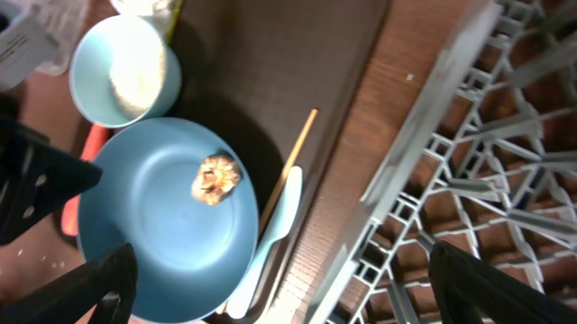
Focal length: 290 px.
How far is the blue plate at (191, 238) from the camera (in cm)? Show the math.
True span ≈ 19.7 cm
Opposite edges: (106, 143), (233, 290)
Span in the image = sqrt((233 - 106)^2 + (290 - 143)^2) = 194 px
Depth = focal length * true span / span in the image = 290 * 19.7 / 194 = 29.4 cm
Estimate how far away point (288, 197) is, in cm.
30.0
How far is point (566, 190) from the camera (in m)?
0.248
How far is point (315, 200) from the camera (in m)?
0.301
